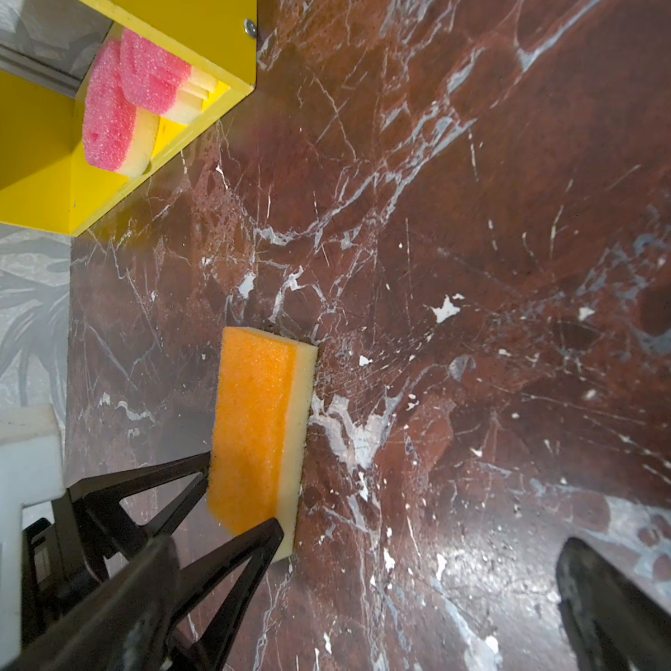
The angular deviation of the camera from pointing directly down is 46°.
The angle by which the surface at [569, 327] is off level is 0°.
